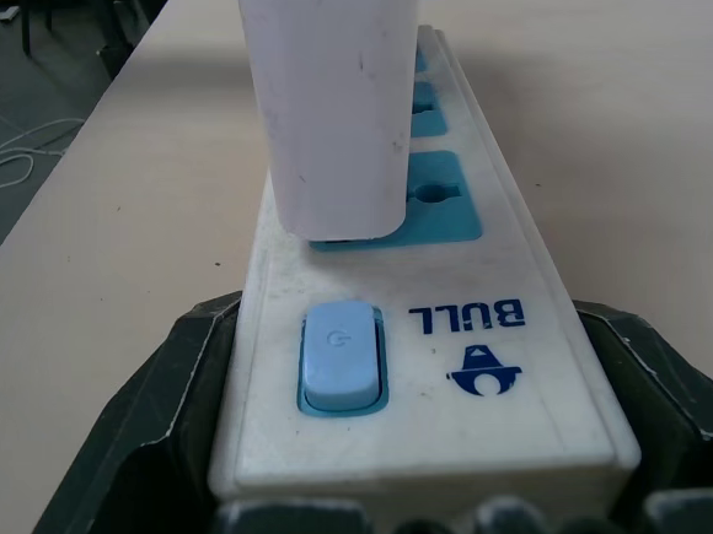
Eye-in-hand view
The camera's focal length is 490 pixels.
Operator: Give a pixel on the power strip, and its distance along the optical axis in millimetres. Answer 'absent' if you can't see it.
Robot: (489, 325), 72 millimetres
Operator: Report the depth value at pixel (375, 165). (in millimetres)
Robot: 73
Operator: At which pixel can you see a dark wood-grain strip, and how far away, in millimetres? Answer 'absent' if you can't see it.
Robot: absent
